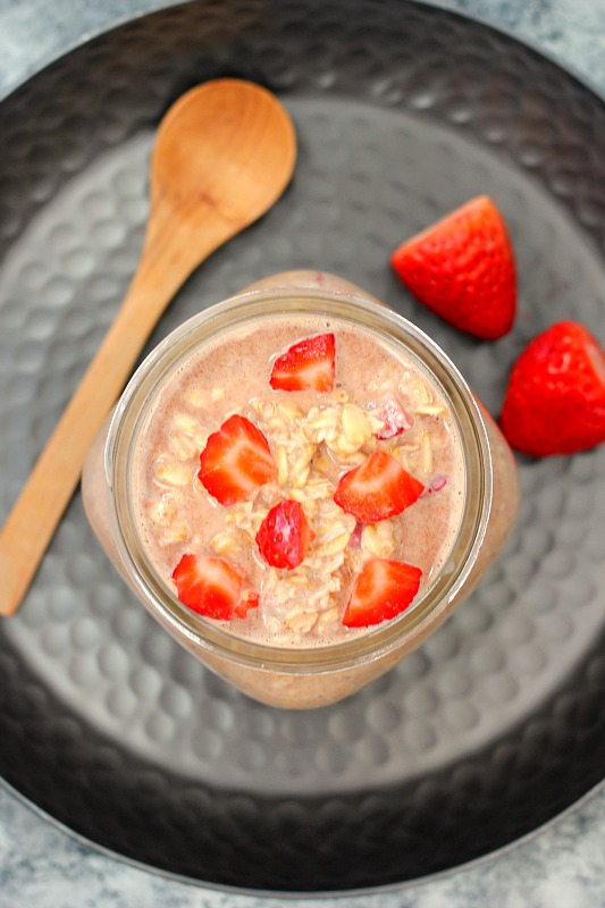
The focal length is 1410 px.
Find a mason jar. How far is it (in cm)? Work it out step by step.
Position in the image: (334, 656)
Opposite edges: (232, 299), (364, 683)
Apparent size = √((364 − 232)² + (683 − 299)²) = 406 px
True size ≈ 7.9 cm
Depth = focal length × true size / apparent size = 1410 × 7.9 / 406 = 27.4 cm
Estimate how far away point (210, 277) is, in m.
0.317
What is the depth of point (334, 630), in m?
0.267
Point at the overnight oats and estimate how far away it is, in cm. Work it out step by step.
Position in the image: (299, 489)
Opposite edges: (115, 414), (482, 568)
Apparent size = √((482 − 115)² + (568 − 414)²) = 398 px
True size ≈ 7.6 cm
Depth = focal length × true size / apparent size = 1410 × 7.6 / 398 = 26.9 cm
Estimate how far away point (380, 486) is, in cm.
25.5
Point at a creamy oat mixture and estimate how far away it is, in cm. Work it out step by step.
Position in the image: (300, 472)
Opposite edges: (136, 474), (461, 470)
Apparent size = √((461 − 136)² + (474 − 470)²) = 325 px
True size ≈ 6.2 cm
Depth = focal length × true size / apparent size = 1410 × 6.2 / 325 = 26.9 cm
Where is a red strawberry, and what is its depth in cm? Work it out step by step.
Position in the image: (463, 269)
Opposite edges: (442, 219), (494, 338)
Apparent size = √((494 − 442)² + (338 − 219)²) = 130 px
True size ≈ 2.9 cm
Depth = focal length × true size / apparent size = 1410 × 2.9 / 130 = 31.5 cm
